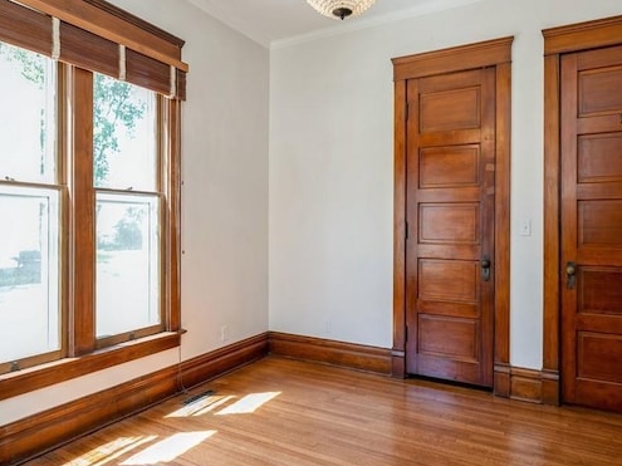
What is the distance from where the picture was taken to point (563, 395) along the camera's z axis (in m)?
3.24

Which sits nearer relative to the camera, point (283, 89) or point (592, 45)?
point (592, 45)

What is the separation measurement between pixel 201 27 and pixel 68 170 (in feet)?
5.58

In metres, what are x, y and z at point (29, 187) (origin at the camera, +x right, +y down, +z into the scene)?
(-1.60, -0.26, 2.54)

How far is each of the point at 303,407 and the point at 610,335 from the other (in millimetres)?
2215

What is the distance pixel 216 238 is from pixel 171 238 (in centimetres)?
52

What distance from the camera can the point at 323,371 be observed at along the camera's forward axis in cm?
400

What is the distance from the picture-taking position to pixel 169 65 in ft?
10.7

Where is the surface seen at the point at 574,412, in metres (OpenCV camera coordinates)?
(1.85, 1.26, 3.13)

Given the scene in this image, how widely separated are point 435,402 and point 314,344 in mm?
1312

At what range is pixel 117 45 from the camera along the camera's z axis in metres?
2.90

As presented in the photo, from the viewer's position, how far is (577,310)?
10.6 feet

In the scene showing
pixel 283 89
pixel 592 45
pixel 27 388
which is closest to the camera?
pixel 27 388

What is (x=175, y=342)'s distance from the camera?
339 centimetres

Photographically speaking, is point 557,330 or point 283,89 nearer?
point 557,330

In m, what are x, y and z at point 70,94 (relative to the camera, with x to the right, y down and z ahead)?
(-1.44, -0.83, 2.68)

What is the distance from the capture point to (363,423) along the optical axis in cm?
294

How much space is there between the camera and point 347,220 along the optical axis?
4.11m

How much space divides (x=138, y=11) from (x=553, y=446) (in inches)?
152

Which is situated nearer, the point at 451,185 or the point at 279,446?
the point at 279,446

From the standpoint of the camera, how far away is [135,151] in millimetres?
3184

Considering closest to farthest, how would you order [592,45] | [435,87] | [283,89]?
1. [592,45]
2. [435,87]
3. [283,89]

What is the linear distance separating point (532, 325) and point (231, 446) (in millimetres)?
2304
